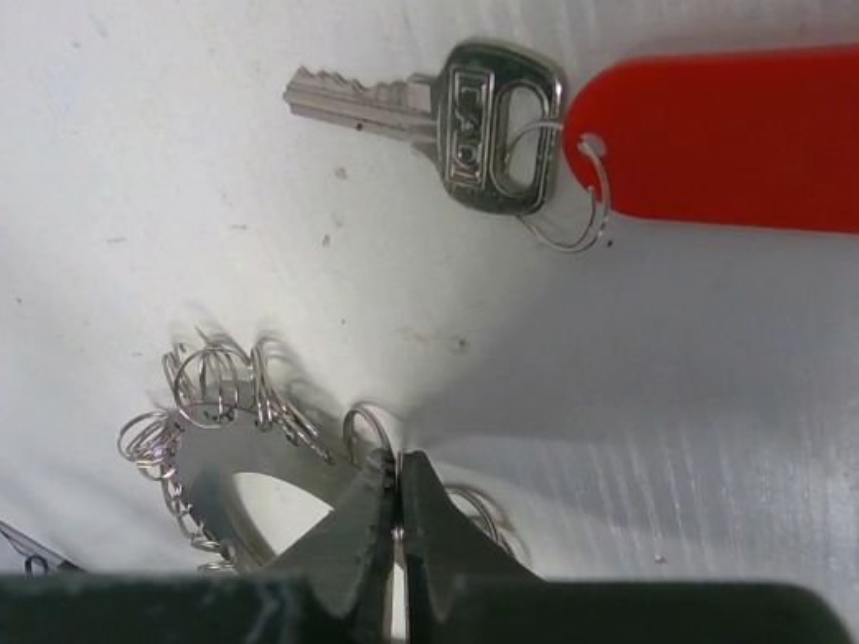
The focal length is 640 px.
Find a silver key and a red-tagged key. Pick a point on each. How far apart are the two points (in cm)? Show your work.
Silver key: at (454, 114), depth ≈ 9.8 cm
Red-tagged key: at (812, 135), depth ≈ 6.7 cm
Offset across the image ≈ 3.9 cm
Depth offset = 9.8 - 6.7 = 3.1 cm
Straight-line distance = √(offset across the image² + depth offset²) = √(3.9² + 3.1²) = 5.0 cm
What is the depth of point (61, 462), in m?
0.370
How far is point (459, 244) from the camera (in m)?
0.112
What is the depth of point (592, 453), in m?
0.122
